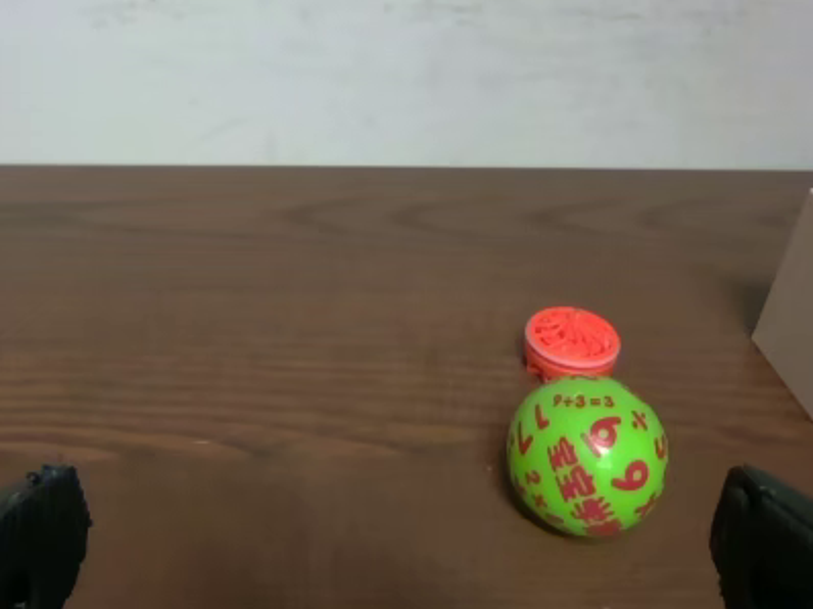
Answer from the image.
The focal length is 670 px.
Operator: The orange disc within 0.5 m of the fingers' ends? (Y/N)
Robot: Y
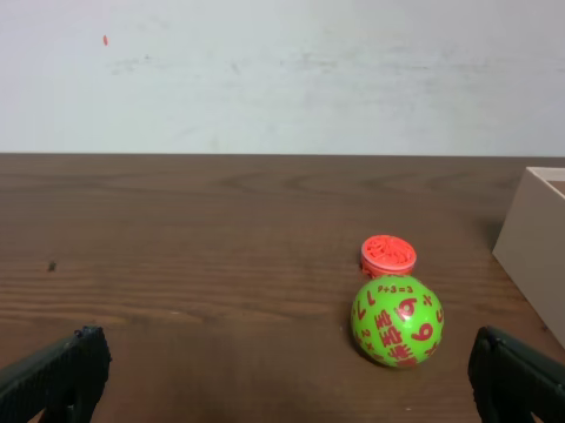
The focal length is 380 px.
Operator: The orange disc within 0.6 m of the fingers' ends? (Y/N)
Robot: Y
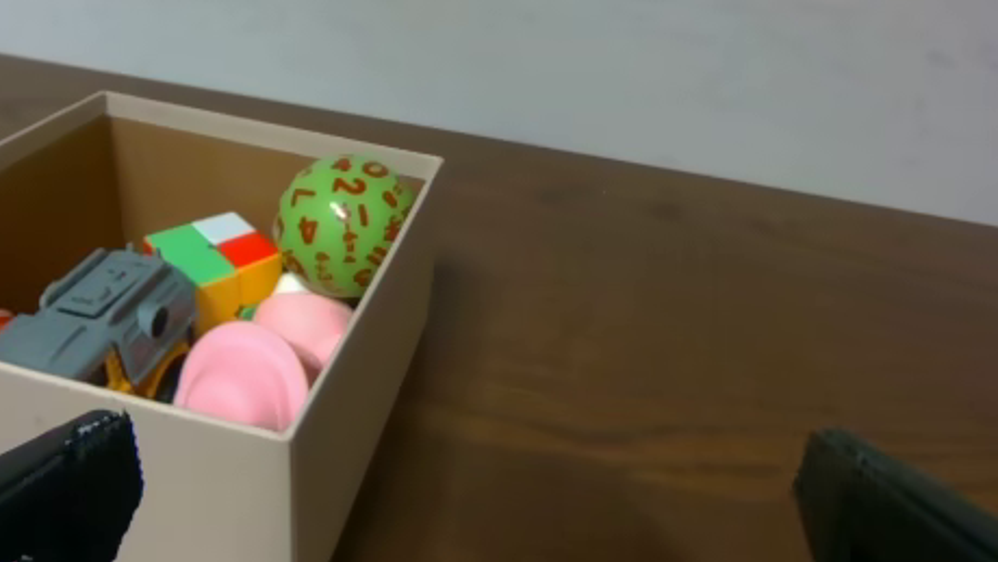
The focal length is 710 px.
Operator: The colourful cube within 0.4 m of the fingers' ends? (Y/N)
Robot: Y
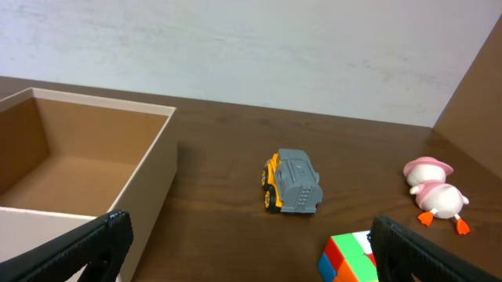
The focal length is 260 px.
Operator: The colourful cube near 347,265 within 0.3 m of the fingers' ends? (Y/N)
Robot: Y
